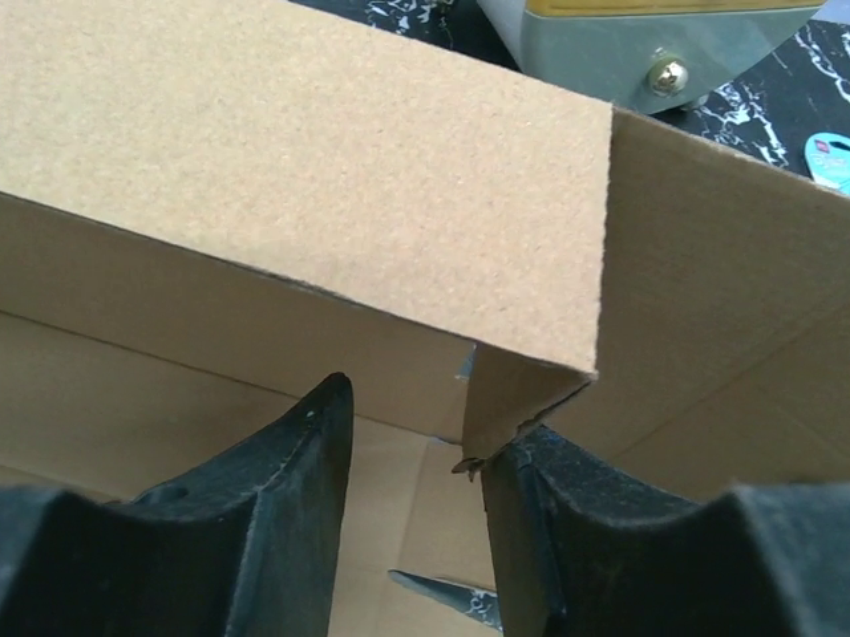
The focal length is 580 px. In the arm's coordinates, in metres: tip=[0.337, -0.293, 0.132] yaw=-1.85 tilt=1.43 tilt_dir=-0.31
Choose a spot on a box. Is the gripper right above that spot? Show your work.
Box: pixel (222, 199)
Where the gripper would land: (412, 392)
Offset right in the image ≈ -0.042 m
Offset up in the image ≈ -0.005 m, after correcting for the viewing angle (in raw pixels, the point is above the landing spot)
Image right, in the arm's axes = (cos(yaw), sin(yaw)) = (cos(-1.85), sin(-1.85)) = (-0.276, -0.961)
Image up, in the arm's axes = (-sin(yaw), cos(yaw)) = (0.961, -0.276)
Move = offset right * image right + offset up * image up = -0.042 * (-0.276, -0.961) + (-0.005) * (0.961, -0.276) = (0.007, 0.042) m
Target = tip + move = (0.337, -0.293) + (0.007, 0.042) = (0.344, -0.251) m
Length of the move = sqrt(0.007^2 + 0.042^2) = 0.043 m
Lined up (within 0.02 m)? 0.043 >= 0.02, so no
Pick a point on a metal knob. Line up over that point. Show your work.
Metal knob: pixel (668, 78)
Where the gripper would land: (412, 392)
Offset right in the image ≈ 0.164 m
Offset up in the image ≈ 0.240 m
Image right, in the arm's axes = (cos(yaw), sin(yaw)) = (cos(-1.85), sin(-1.85)) = (-0.276, -0.961)
Image up, in the arm's axes = (-sin(yaw), cos(yaw)) = (0.961, -0.276)
Move = offset right * image right + offset up * image up = 0.164 * (-0.276, -0.961) + 0.240 * (0.961, -0.276) = (0.185, -0.224) m
Target = tip + move = (0.337, -0.293) + (0.185, -0.224) = (0.522, -0.517) m
Length of the move = sqrt(0.185^2 + (-0.224)^2) = 0.291 m
Lined up already (within 0.02 m)? 0.291 >= 0.02, so no
